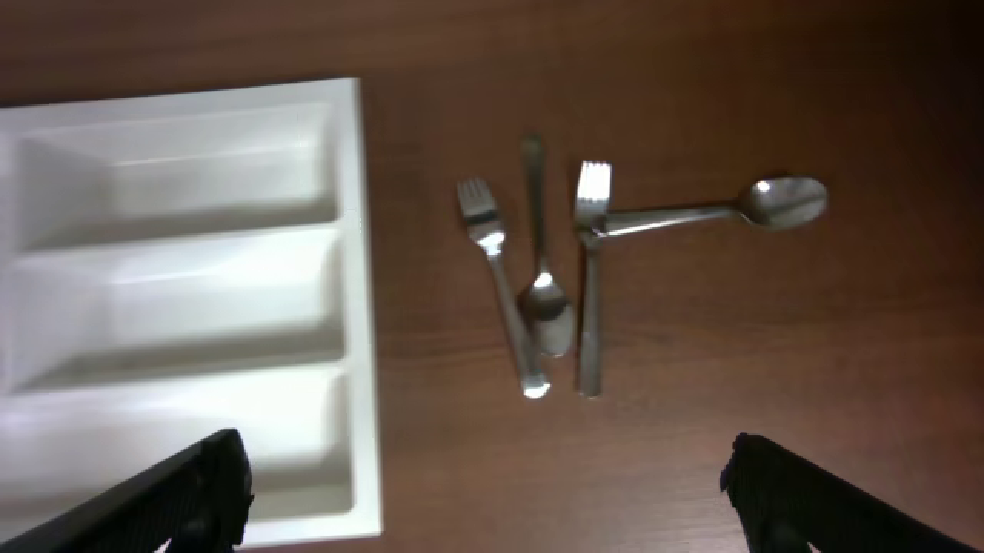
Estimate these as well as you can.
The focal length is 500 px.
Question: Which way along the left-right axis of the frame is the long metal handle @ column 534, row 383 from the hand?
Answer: Right.

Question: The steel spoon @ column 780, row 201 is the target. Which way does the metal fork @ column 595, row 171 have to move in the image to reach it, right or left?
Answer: Right.

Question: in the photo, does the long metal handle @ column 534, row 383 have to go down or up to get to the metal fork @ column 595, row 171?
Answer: Up.

